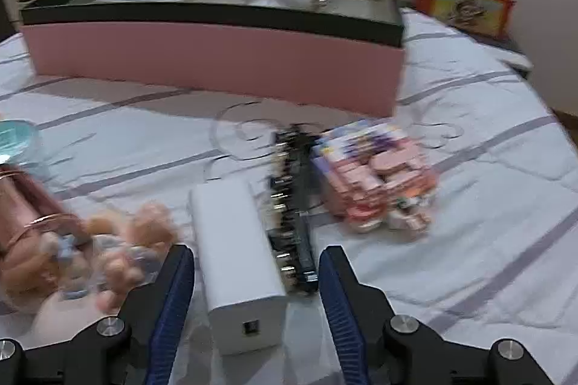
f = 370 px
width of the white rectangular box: 2.1 cm
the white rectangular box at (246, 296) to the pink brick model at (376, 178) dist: 7.9 cm
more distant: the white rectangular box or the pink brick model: the pink brick model
